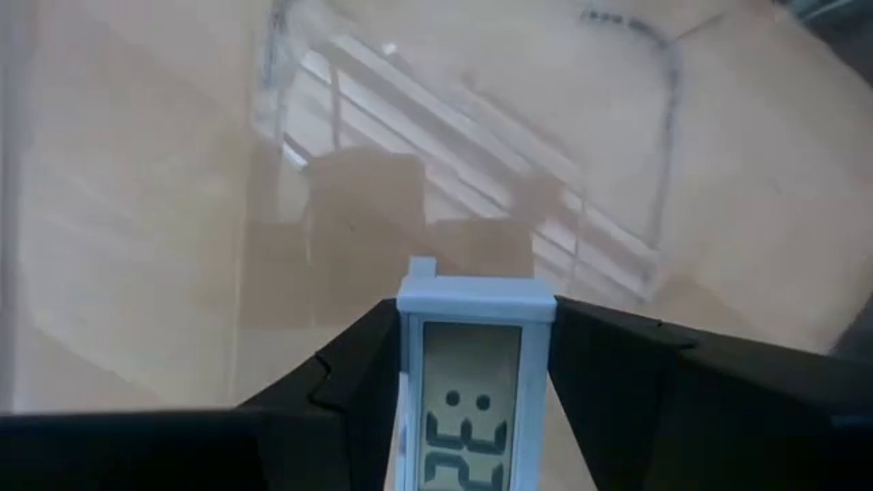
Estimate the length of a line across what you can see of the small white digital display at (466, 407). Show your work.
Real size ≈ 2.2 cm
Edge pixels: (421, 406), (514, 409)
Size in pixels = sqrt((514 - 421)^2 + (409 - 406)^2) = 93 px
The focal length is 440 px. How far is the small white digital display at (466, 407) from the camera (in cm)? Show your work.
Depth = focal length * real size / size in pixels = 440 * 2.2 / 93 = 10.4 cm
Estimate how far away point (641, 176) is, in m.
0.17
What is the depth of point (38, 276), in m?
0.14
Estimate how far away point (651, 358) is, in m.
0.07
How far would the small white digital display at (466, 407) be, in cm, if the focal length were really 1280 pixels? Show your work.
Depth = focal length * real size / size in pixels = 1280 * 2.2 / 93 = 30.3 cm
